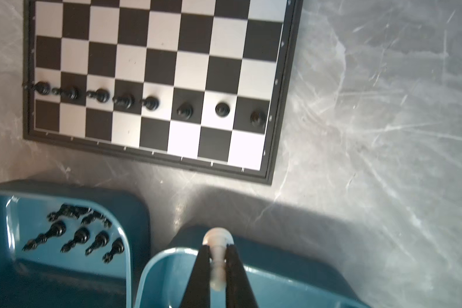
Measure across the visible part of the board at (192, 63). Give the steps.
Real span ≈ 31.3 cm
Edges: (25, 36), (288, 79)
Apparent span = √((288 - 25)² + (79 - 36)²) = 266 px
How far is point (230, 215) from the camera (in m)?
0.249
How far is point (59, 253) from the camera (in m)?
0.288
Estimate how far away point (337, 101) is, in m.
0.218
